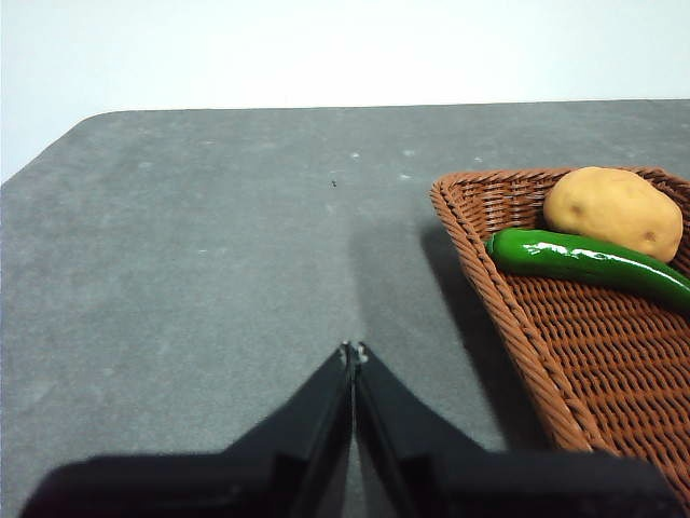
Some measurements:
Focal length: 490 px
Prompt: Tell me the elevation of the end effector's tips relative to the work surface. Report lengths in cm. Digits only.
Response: 11.7

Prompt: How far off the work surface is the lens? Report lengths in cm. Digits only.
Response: 21.2

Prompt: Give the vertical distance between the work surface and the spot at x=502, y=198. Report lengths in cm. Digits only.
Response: 4.4

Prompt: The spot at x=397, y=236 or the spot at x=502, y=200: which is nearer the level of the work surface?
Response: spot at x=397, y=236

